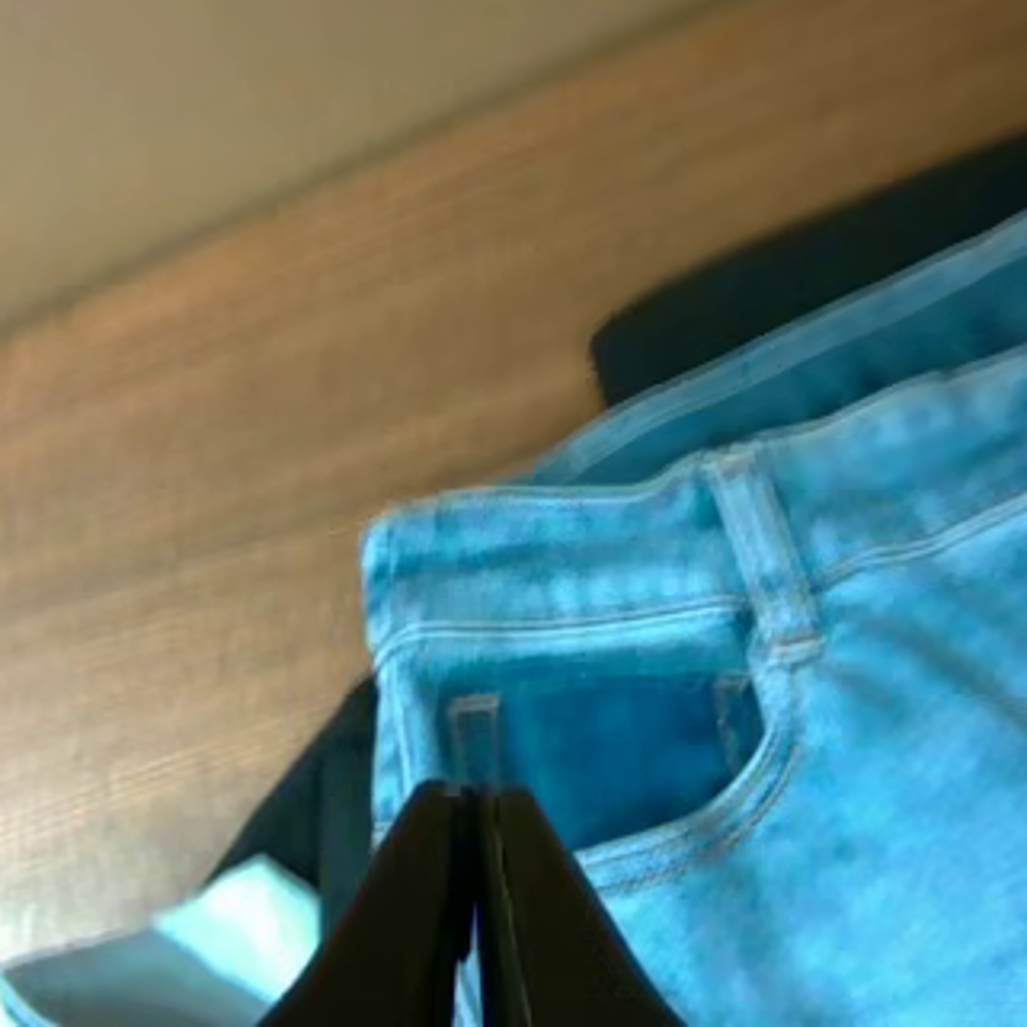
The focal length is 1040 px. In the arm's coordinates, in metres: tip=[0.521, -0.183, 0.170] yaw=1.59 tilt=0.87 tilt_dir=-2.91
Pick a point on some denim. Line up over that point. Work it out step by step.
Denim: pixel (964, 644)
Spot straight below the gripper: (635, 877)
Gap right in the image ≈ 0.075 m
Gap up in the image ≈ 0.047 m
Image right, in the arm's axes = (cos(yaw), sin(yaw)) = (cos(1.59), sin(1.59)) = (-0.019, 1.000)
Image up, in the arm's axes = (-sin(yaw), cos(yaw)) = (-1.000, -0.019)
Move = gap right * image right + gap up * image up = 0.075 * (-0.019, 1.000) + 0.047 * (-1.000, -0.019) = (-0.048, 0.074) m
New position = tip + move = (0.521, -0.183) + (-0.048, 0.074) = (0.473, -0.109) m
Length of the move = sqrt((-0.048)^2 + 0.074^2) = 0.088 m
Already lined up (within 0.02 m)? 0.088 >= 0.02, so no
